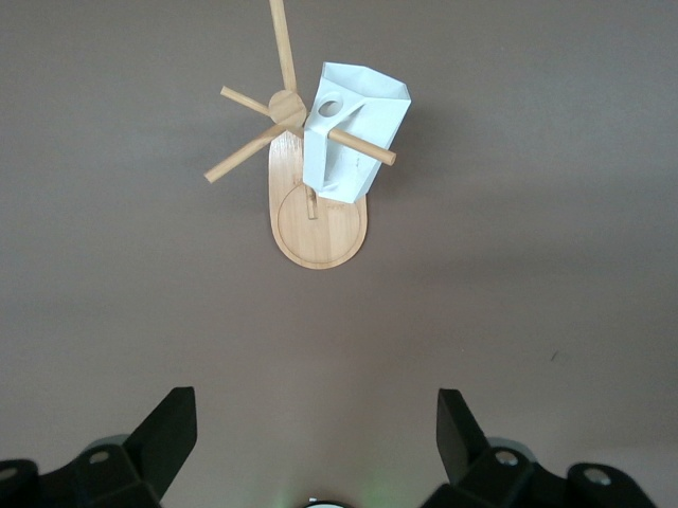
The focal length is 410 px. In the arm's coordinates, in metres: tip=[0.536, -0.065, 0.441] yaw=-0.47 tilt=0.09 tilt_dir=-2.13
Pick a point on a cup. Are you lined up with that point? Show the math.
Cup: at (355, 132)
Where the gripper would land: (337, 246)
Error right in the picture ≈ 0.022 m
Error up in the picture ≈ 0.130 m
Picture right, in the arm's axes = (cos(yaw), sin(yaw)) = (cos(-0.47), sin(-0.47)) = (0.892, -0.453)
Picture up, in the arm's axes = (-sin(yaw), cos(yaw)) = (0.453, 0.892)
Move = error right × picture right + error up × picture up = 0.022 × (0.892, -0.453) + 0.130 × (0.453, 0.892) = (0.079, 0.106) m
New position = tip + move = (0.536, -0.065) + (0.079, 0.106) = (0.615, 0.041) m
Length of the move = √(0.079² + 0.106²) = 0.132 m
Lined up (within 0.02 m)? 0.132 ≥ 0.02, so no
